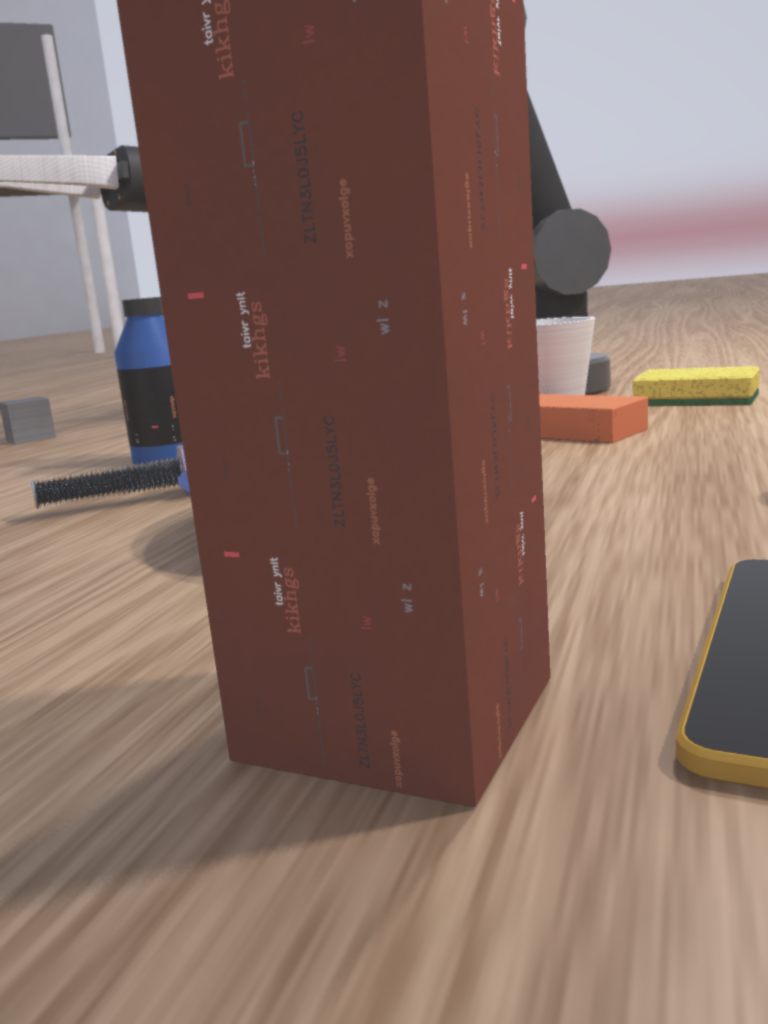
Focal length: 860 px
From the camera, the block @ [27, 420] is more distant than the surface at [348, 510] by 0.66 m.
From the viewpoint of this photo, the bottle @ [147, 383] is 0.66 m away.
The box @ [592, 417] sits 0.61 m from the camera.
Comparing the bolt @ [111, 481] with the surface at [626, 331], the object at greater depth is the surface at [626, 331].
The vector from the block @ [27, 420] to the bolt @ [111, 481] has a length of 0.37 m.
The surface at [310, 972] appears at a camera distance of 0.16 m.
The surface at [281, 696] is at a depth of 0.22 m.
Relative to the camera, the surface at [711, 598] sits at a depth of 0.32 m.
